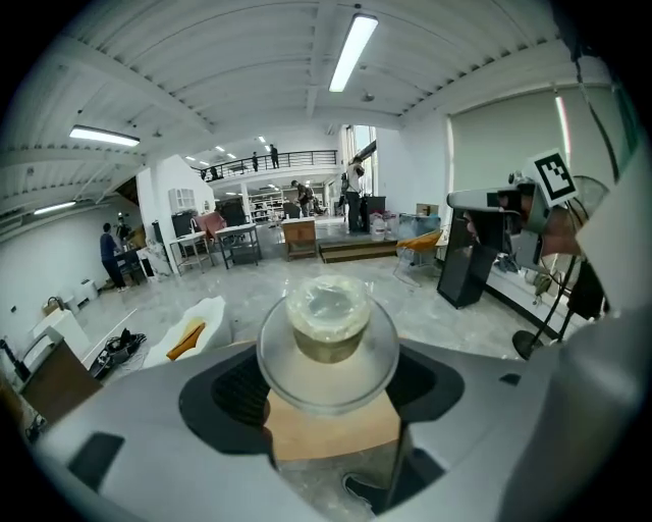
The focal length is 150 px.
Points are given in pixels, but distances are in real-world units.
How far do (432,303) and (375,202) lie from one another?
2.796 m

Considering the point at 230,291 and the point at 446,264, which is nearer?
the point at 446,264

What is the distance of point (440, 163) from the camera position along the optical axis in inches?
80.44

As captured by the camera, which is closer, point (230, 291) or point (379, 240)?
point (230, 291)

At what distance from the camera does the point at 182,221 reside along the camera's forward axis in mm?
2819

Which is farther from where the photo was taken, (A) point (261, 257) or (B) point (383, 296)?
(A) point (261, 257)

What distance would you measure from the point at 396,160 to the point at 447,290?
3.319 m

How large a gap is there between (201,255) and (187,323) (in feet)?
8.787

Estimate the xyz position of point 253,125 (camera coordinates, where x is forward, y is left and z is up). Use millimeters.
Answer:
(2301, 1413, 2648)

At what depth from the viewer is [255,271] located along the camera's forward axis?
2733 millimetres

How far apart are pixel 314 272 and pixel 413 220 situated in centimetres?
187.9

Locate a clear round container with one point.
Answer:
(328, 337)

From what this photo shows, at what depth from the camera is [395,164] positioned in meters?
3.321

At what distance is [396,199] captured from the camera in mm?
3609

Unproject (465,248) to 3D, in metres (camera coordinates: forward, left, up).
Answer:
(1.277, -1.458, 0.123)

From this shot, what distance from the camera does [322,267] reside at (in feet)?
8.884

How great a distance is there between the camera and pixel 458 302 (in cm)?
138.5

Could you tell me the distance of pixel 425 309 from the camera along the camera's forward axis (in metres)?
1.496
